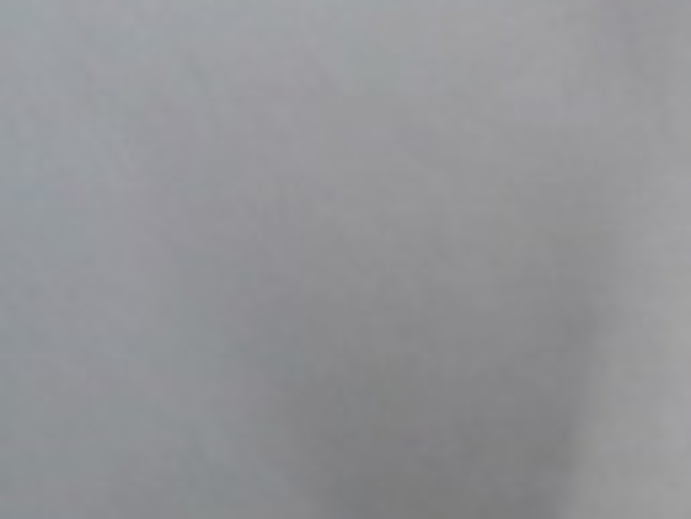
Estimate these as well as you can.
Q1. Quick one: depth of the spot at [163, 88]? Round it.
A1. 5 cm

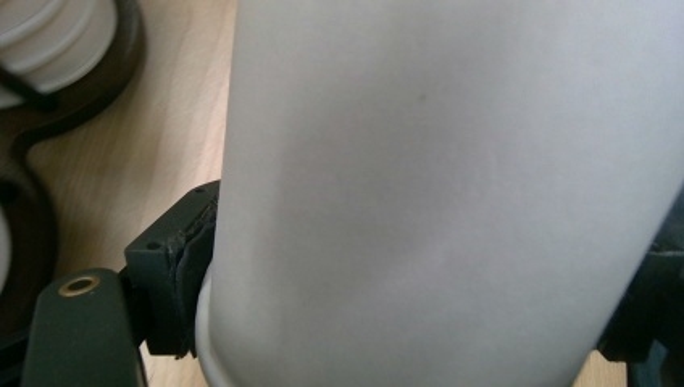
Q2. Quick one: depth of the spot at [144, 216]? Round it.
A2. 15 cm

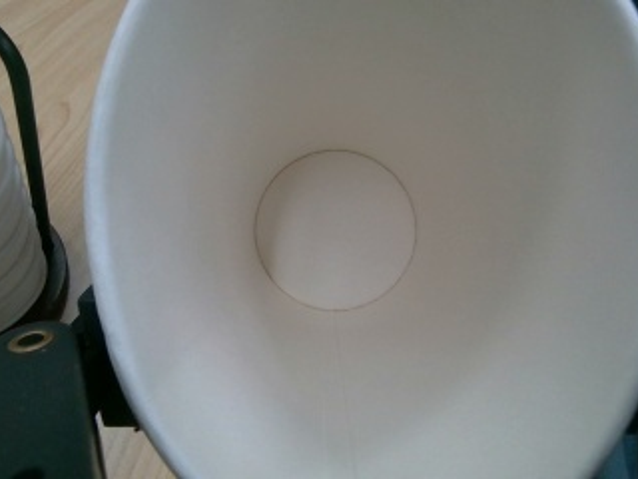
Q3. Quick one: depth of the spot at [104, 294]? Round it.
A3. 7 cm

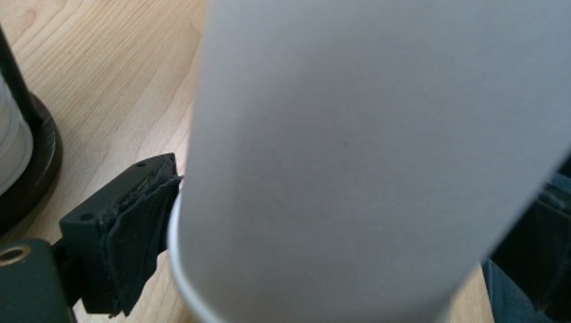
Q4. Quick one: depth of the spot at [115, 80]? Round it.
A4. 20 cm

